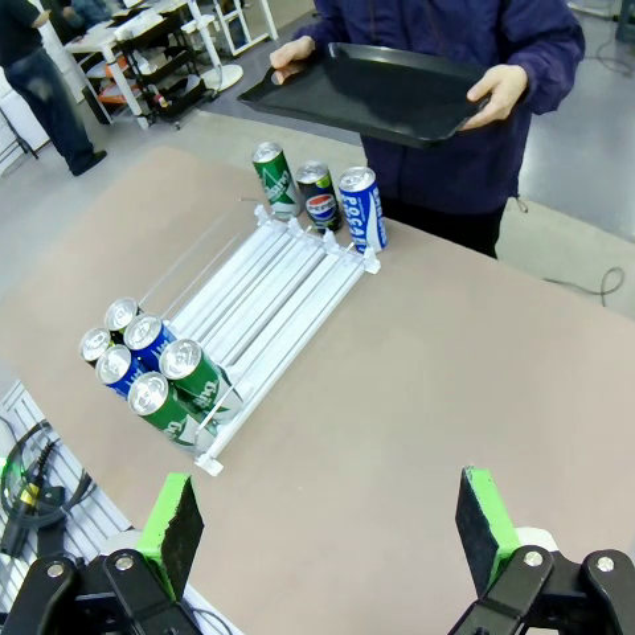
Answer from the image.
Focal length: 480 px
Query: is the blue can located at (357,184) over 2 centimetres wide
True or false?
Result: True
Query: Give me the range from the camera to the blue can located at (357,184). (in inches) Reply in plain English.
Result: The blue can located at (357,184) appears at a camera distance of 24.5 inches.
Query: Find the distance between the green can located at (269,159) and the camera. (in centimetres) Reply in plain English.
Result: The distance between the lens and the green can located at (269,159) is 70.0 centimetres.
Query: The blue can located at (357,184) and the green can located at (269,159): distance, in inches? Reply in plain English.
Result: The distance of the blue can located at (357,184) from the green can located at (269,159) is about 6.6 inches.
